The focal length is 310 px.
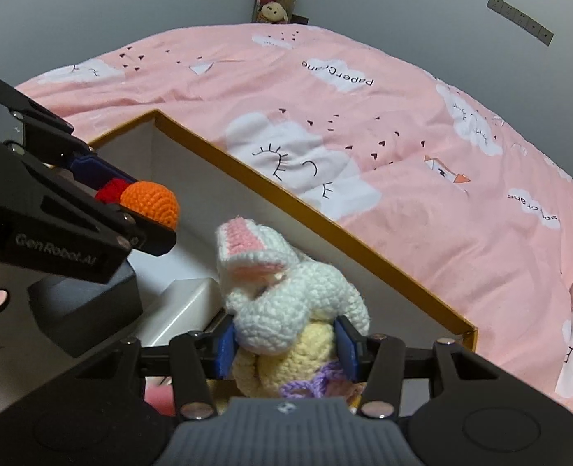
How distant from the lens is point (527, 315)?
248 millimetres

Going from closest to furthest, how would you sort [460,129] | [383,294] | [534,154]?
1. [383,294]
2. [460,129]
3. [534,154]

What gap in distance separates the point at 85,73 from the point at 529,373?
0.758m

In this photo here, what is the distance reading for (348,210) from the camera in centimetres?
34.2

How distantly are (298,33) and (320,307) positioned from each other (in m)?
1.097

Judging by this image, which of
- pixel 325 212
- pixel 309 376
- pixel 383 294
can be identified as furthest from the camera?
pixel 325 212

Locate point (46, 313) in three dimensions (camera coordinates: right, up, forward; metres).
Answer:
(-0.140, -0.045, 0.135)

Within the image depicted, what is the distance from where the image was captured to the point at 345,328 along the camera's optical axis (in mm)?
116

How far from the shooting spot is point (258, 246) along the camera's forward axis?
136mm

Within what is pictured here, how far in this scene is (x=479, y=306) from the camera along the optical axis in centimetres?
25.9

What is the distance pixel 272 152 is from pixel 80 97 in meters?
0.304

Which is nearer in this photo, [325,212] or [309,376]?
[309,376]

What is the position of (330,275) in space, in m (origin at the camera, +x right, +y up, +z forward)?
(0.019, -0.018, 0.133)

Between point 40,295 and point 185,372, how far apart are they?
141 mm

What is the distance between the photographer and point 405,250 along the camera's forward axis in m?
0.312

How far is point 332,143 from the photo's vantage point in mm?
423

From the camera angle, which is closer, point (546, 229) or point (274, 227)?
point (274, 227)

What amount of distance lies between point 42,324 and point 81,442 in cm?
13.9

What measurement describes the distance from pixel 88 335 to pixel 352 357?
0.578 feet

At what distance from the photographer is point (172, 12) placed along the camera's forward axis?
1.271 metres

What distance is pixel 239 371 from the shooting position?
0.127 meters

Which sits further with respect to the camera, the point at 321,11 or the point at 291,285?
the point at 321,11

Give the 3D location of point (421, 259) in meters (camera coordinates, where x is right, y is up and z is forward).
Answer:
(0.143, -0.027, 0.302)
